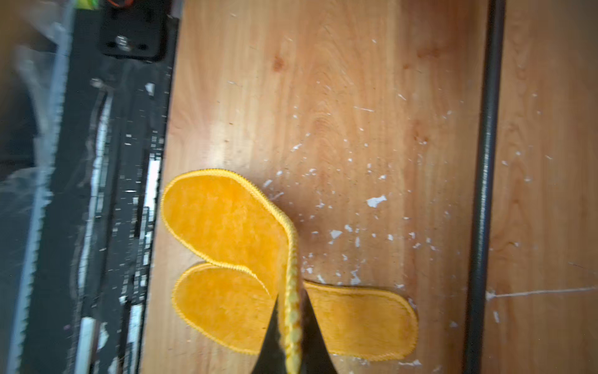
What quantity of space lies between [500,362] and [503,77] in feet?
0.90

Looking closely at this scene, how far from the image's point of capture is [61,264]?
221mm

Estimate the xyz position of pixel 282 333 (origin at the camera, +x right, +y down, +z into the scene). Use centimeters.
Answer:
(-0.3, 4.6, 6.7)

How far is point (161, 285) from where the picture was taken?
217mm

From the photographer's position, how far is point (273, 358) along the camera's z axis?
0.197 ft

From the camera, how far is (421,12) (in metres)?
0.24

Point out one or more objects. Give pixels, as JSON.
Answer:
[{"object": "insole", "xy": [226, 220]}]

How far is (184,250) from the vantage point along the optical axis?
220 mm

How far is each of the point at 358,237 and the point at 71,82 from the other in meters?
0.36

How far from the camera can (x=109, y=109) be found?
234 mm

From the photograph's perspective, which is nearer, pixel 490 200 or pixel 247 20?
pixel 490 200

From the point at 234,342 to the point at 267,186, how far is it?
0.14m

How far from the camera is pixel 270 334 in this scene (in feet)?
0.23

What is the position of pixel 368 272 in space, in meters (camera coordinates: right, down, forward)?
(0.079, 0.087, 0.215)

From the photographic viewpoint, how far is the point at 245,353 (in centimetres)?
20.9

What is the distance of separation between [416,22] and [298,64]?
0.462 feet

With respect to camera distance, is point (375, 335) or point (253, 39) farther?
point (253, 39)
